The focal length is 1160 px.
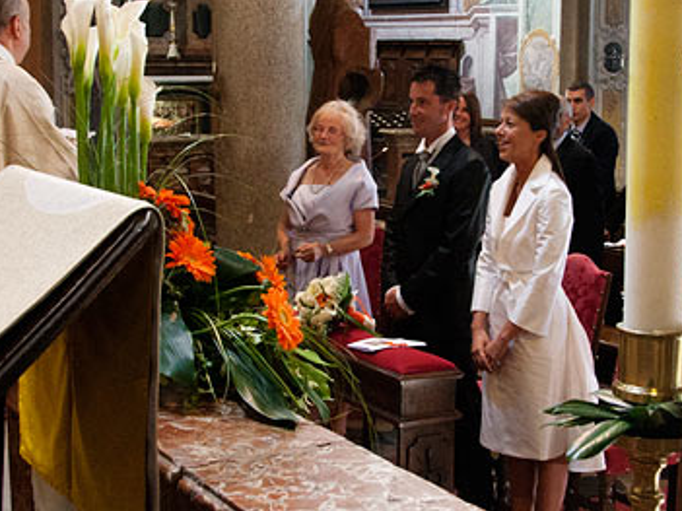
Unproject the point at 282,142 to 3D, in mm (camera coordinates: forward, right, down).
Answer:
(5854, -295, -570)

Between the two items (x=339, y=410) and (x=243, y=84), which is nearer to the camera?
(x=339, y=410)

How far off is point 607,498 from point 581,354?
60 centimetres

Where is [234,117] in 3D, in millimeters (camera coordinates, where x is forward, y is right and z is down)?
(5814, -536, -693)

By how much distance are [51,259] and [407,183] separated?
3.44m

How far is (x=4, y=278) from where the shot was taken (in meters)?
1.26

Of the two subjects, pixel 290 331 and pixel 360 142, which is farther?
pixel 360 142

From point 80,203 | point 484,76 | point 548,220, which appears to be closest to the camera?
point 80,203

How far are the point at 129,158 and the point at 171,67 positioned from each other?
1244 cm

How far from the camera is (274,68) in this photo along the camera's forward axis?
5.75m

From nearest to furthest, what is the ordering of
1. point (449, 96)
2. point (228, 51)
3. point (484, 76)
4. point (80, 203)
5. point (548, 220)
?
point (80, 203) → point (548, 220) → point (449, 96) → point (228, 51) → point (484, 76)

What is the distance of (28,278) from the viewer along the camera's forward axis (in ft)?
4.05

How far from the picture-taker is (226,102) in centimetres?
583

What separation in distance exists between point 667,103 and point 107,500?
3.24 ft

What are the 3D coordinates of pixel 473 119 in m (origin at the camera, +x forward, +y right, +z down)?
(6.41, 0.74, -0.76)

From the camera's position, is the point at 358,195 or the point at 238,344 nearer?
the point at 238,344

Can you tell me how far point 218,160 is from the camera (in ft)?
19.4

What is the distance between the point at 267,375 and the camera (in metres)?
2.22

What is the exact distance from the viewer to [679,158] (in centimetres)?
175

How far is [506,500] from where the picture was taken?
464 cm

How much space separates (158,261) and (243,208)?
15.0 feet

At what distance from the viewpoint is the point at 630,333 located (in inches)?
69.8

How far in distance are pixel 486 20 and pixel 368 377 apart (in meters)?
9.15
